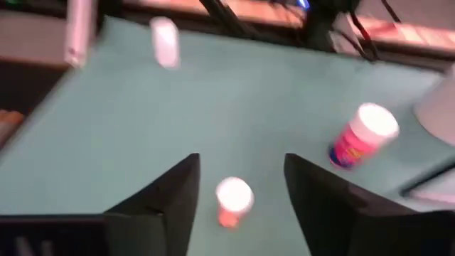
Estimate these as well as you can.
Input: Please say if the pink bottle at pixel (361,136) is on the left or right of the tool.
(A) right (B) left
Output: A
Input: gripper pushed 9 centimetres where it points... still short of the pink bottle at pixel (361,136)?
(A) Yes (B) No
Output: A
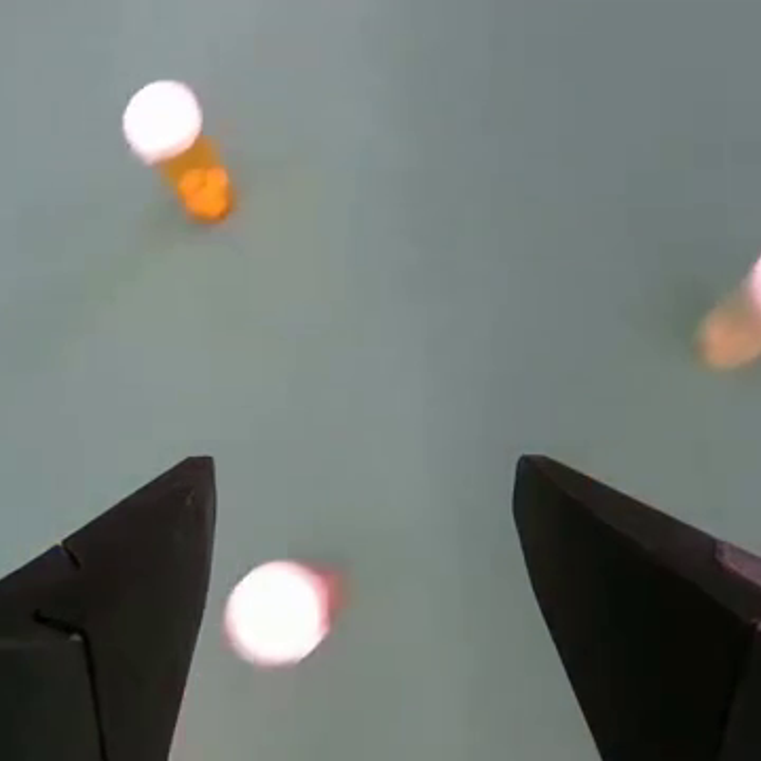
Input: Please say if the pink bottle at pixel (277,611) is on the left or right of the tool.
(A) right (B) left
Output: B
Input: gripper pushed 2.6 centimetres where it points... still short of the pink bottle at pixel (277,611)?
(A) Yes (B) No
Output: A
